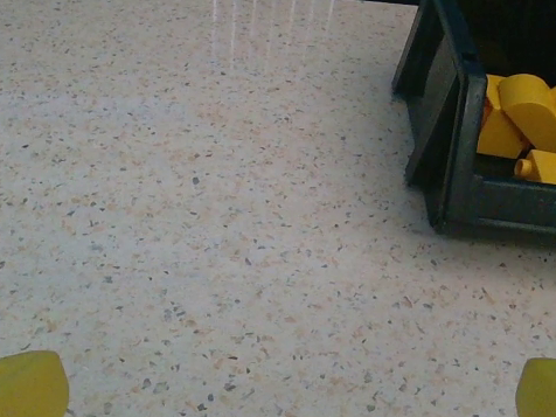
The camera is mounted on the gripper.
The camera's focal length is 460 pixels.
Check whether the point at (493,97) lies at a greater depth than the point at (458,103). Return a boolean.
true
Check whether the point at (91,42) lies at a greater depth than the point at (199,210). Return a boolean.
true
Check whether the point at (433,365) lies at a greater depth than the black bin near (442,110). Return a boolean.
false
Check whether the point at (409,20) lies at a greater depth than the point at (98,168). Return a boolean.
true
